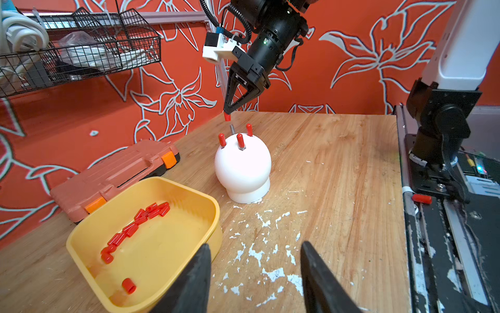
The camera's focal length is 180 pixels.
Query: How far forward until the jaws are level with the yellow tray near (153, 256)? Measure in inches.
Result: 5.1 in
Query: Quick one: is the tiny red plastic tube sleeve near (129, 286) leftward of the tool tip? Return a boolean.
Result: true
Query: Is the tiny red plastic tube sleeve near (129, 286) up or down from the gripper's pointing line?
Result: down
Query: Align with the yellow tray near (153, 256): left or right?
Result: left
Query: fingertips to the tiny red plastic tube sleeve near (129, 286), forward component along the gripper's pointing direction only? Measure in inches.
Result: 3.4 in
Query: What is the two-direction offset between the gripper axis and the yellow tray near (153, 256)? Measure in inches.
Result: left: 6.7 in and down: 7.7 in
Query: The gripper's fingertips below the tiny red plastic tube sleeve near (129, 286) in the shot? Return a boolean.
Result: false
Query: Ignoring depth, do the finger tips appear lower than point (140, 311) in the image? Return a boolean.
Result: false
